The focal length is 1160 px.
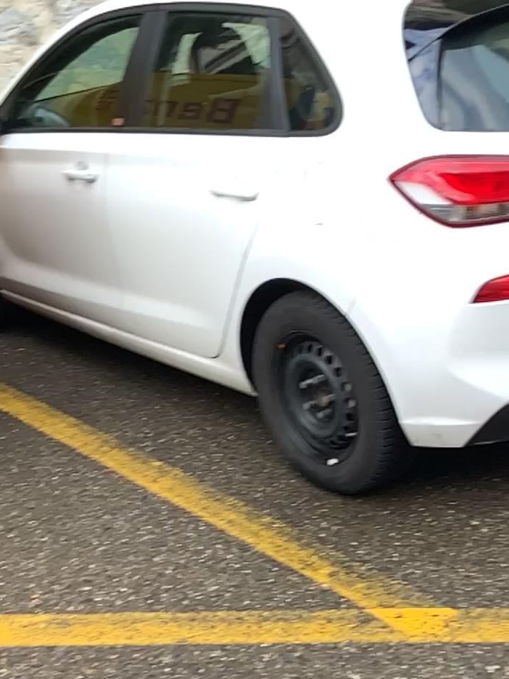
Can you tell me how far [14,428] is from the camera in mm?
4256

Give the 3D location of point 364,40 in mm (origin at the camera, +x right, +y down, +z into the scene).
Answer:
(299, -798, 3218)

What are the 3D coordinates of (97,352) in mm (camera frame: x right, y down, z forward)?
(-662, 56, 4936)

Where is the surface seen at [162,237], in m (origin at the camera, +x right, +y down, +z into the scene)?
(-0.30, -0.33, 3.84)

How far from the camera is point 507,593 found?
284 centimetres

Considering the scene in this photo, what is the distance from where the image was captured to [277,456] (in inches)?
146

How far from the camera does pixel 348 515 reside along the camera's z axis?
3313 millimetres

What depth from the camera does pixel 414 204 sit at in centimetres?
300

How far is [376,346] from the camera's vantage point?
3.11 m

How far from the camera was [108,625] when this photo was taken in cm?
287

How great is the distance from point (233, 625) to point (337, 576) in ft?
1.10

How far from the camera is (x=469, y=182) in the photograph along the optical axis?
116 inches

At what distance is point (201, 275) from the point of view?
12.2 feet
